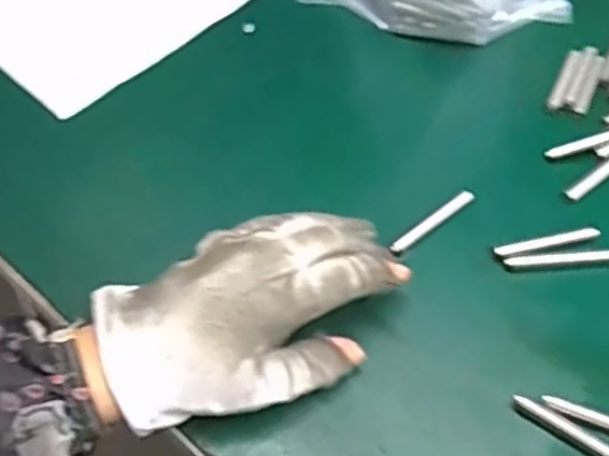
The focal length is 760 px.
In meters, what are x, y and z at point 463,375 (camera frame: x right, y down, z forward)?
(0.077, 0.072, 0.371)

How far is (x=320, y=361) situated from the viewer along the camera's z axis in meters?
0.354

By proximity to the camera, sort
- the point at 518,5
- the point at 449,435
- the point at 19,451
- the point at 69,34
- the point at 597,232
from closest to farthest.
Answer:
1. the point at 19,451
2. the point at 449,435
3. the point at 597,232
4. the point at 518,5
5. the point at 69,34

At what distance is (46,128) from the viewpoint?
19.76 inches

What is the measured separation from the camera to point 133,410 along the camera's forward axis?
33.7 centimetres

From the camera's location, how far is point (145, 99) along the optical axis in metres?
0.498

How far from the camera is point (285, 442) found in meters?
0.355

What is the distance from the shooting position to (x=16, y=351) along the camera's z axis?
0.335 metres

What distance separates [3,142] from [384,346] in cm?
28.4

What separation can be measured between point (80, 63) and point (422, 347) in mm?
472

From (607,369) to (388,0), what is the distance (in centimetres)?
28.7

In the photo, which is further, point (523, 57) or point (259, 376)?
point (523, 57)

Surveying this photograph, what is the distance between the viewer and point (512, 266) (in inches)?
15.98

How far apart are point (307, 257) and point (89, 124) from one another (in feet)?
0.692

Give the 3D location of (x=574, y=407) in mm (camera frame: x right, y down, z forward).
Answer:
(126, 83, 354)

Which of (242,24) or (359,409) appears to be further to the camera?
(242,24)

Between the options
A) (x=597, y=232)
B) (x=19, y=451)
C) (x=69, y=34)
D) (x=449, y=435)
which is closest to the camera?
(x=19, y=451)

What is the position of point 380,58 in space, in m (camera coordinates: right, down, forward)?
(0.054, -0.121, 0.539)

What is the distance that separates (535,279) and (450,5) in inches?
7.89

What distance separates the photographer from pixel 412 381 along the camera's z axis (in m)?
0.371

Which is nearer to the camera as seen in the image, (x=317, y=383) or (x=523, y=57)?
(x=317, y=383)

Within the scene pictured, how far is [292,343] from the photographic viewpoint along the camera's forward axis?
355mm

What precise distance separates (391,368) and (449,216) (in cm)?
9.9
